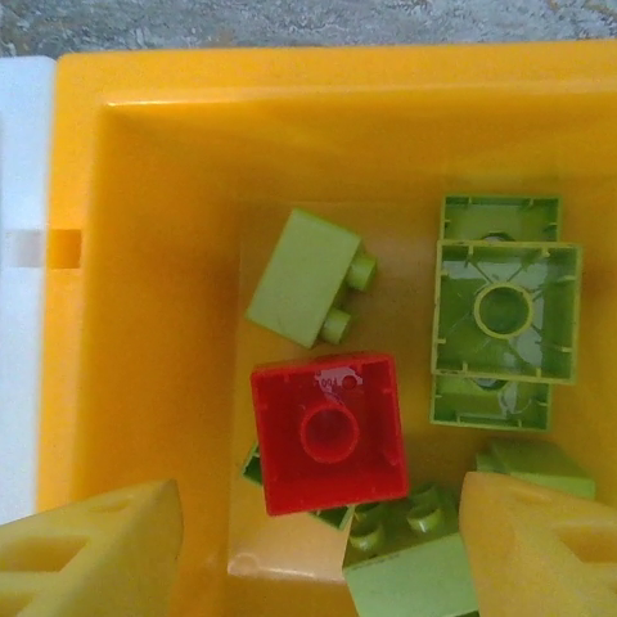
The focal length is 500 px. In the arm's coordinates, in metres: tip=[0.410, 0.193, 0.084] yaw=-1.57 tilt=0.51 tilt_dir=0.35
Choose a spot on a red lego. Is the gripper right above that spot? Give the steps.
Red lego: at (329, 433)
Going straight down, the gripper lands at: (337, 468)
Offset right in the picture ≈ -0.002 m
Offset up in the picture ≈ 0.007 m
Picture right, in the arm's axes = (cos(yaw), sin(yaw)) = (cos(-1.57), sin(-1.57)) = (0.001, -1.000)
Picture up, in the arm's axes = (-sin(yaw), cos(yaw)) = (1.000, 0.001)
Move = offset right × picture right + offset up × picture up = -0.002 × (0.001, -1.000) + 0.007 × (1.000, 0.001) = (0.007, 0.002) m
Goal = tip + move = (0.410, 0.193) + (0.007, 0.002) = (0.417, 0.195) m
Distance to move = √(0.007² + 0.002²) = 0.007 m
Lined up (within 0.02 m)? 0.007 < 0.02, so yes
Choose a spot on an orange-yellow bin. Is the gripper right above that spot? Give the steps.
Orange-yellow bin: at (148, 257)
Going straight down, the gripper lands at: (337, 468)
Offset right in the picture ≈ -0.036 m
Offset up in the picture ≈ 0.047 m
Picture right, in the arm's axes = (cos(yaw), sin(yaw)) = (cos(-1.57), sin(-1.57)) = (0.001, -1.000)
Picture up, in the arm's axes = (-sin(yaw), cos(yaw)) = (1.000, 0.001)
Move = offset right × picture right + offset up × picture up = -0.036 × (0.001, -1.000) + 0.047 × (1.000, 0.001) = (0.047, 0.036) m
Goal = tip + move = (0.410, 0.193) + (0.047, 0.036) = (0.457, 0.229) m
Distance to move = √(0.047² + 0.036²) = 0.059 m
Lined up (within 0.02 m)? 0.059 ≥ 0.02, so no
